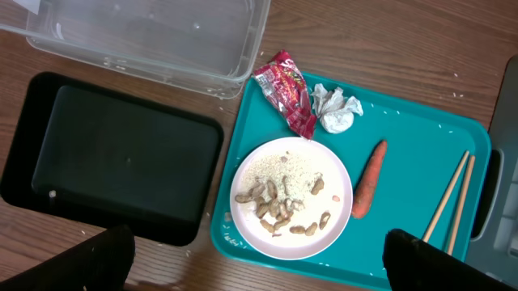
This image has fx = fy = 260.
**Question:** For alignment with the black tray at pixel (110,149), what lateral step should the arm take (centimetres)?
**Answer:** 22.6 cm left

**Question:** For alignment with the red wrapper, what lateral step should the arm take (centimetres)?
**Answer:** 2.9 cm right

**Question:** For alignment with the carrot, what lateral step should the arm take (centimetres)?
**Answer:** 16.2 cm right

**Question:** For alignment with the teal tray at pixel (429,134), what lateral step should the arm take (centimetres)?
**Answer:** 28.0 cm right

**Question:** For alignment with the plate at pixel (304,246), what lateral step should the arm take (centimetres)?
**Answer:** 7.0 cm right

**Question:** How far must you still advance to be level with the teal tray at pixel (429,134) (centimetres)?
**Answer:** 32.5 cm

**Question:** With 77 cm more along my pointing direction, would I still be short of the red wrapper? Return a boolean.
**Answer:** false

**Question:** Report the distance the black tray at pixel (110,149) lies ahead of the fingertips along the gripper's heading. In centimetres, please.
**Answer:** 28.1 cm

